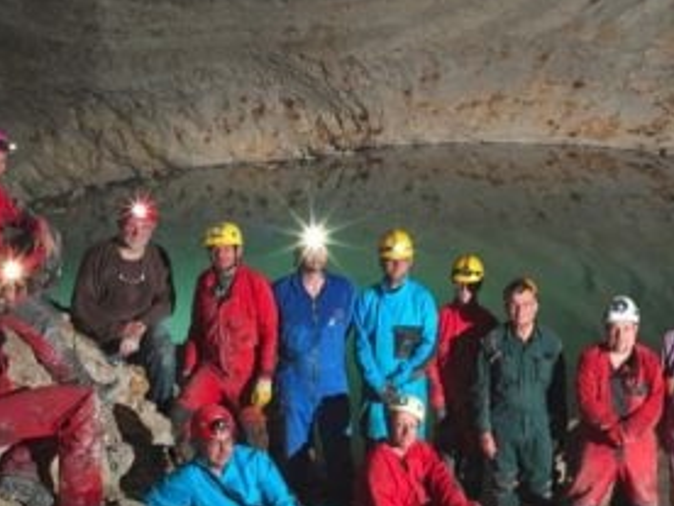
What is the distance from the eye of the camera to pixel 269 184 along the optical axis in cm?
1825

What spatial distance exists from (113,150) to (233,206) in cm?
288

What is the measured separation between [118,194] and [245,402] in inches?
464

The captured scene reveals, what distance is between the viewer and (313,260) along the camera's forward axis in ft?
20.9

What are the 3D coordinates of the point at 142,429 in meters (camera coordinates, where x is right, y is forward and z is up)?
(-1.02, 6.43, -0.94)

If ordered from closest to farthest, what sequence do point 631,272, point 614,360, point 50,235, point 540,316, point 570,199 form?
point 614,360, point 50,235, point 540,316, point 631,272, point 570,199

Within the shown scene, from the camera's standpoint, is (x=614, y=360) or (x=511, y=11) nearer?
(x=614, y=360)

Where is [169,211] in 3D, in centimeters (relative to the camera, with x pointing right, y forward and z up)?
(-226, 1634, 58)

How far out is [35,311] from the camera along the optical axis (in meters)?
6.48

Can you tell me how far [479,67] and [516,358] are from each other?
47.4 ft

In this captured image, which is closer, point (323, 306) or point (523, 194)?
point (323, 306)

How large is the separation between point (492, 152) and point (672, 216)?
4.71 metres

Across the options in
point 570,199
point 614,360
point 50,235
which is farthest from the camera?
point 570,199

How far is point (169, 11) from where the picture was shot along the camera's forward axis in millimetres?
18775

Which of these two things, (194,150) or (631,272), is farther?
(194,150)

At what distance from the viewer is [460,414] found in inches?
250

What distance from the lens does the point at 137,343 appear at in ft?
21.8

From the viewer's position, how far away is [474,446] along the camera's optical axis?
6.31 metres

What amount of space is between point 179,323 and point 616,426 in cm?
502

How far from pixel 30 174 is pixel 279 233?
4.60 meters

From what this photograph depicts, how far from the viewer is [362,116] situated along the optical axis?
2009cm

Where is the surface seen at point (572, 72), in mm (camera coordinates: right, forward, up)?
(4019, 19537, 3091)

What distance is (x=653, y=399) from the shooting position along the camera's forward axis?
18.4ft
